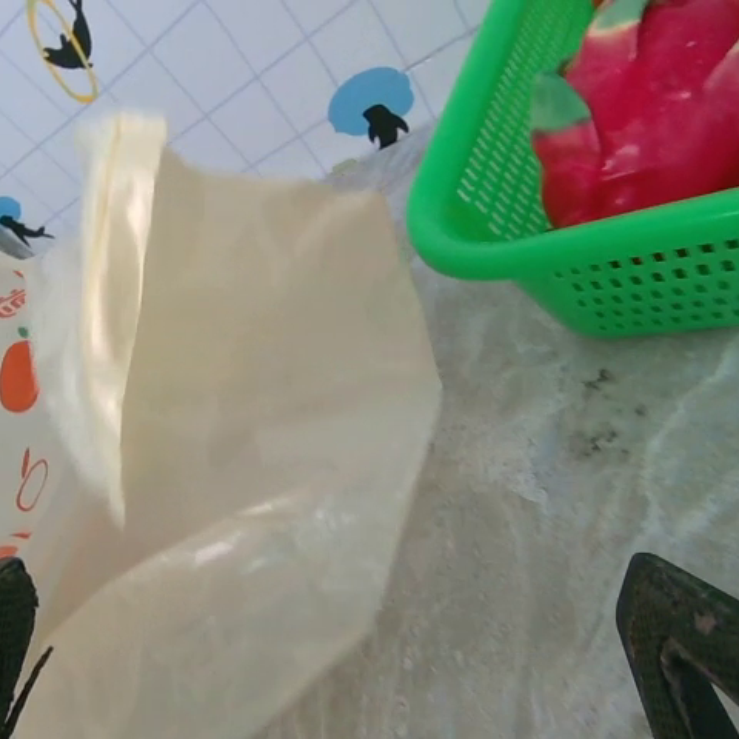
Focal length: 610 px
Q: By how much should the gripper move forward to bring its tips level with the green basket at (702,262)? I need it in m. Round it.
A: Roughly 0.13 m ahead of the tips.
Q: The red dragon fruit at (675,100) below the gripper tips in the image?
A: No.
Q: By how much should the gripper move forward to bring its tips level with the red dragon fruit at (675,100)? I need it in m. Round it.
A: Roughly 0.17 m ahead of the tips.
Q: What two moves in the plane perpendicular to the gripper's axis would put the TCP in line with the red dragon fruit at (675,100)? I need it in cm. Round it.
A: The in-plane displacement from the gripper axis to the red dragon fruit at (675,100) amounts to 13 cm right and 7 cm up.
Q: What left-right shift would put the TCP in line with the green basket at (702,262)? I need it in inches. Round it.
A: 5 in right, roughly.
